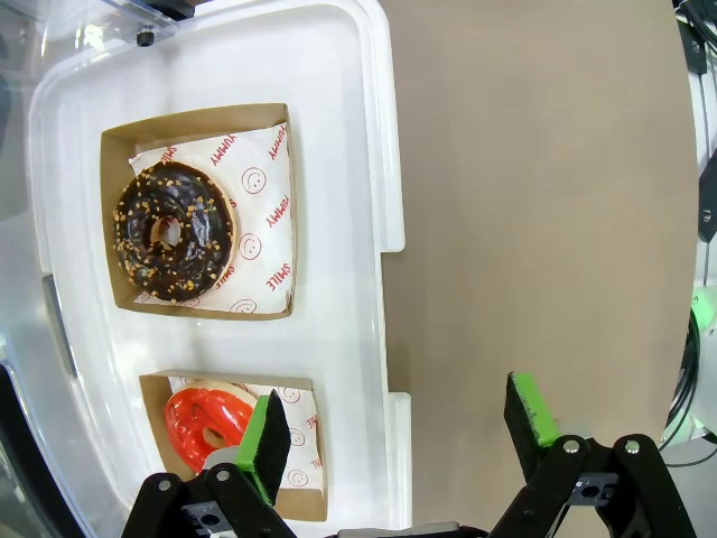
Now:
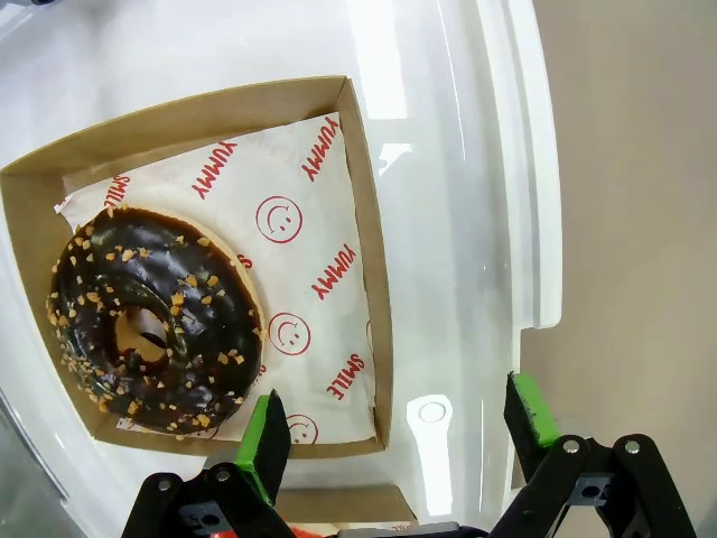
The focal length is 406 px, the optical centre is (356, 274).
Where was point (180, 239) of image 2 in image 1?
[198, 178]
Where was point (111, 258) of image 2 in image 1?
[160, 184]
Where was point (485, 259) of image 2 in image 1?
[364, 211]
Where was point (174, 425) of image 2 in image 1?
[172, 287]
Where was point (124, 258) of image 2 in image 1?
[168, 184]
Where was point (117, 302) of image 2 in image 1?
[157, 209]
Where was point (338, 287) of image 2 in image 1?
[280, 220]
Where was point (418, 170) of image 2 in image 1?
[329, 158]
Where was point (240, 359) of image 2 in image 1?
[217, 247]
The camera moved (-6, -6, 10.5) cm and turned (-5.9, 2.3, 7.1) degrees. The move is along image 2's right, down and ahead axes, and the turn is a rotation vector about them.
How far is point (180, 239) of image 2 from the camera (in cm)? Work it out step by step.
In image 1: (198, 178)
Lens distortion: too large to triangulate
Estimated depth ≈ 12.8 cm
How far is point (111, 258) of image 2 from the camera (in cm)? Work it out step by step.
In image 1: (160, 184)
Lens distortion: too large to triangulate
Estimated depth ≈ 12.4 cm
